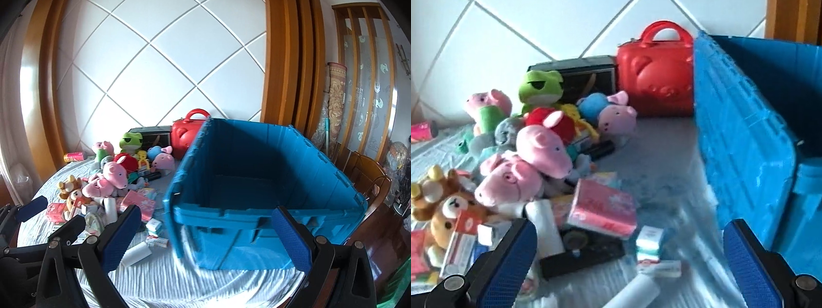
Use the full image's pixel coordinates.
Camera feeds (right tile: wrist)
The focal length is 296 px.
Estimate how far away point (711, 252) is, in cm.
48.8
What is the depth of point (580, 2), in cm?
86.1
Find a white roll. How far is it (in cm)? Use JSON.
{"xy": [627, 306], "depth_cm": 36.8}
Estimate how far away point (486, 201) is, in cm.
43.3
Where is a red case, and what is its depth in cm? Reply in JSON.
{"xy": [656, 77], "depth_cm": 84.2}
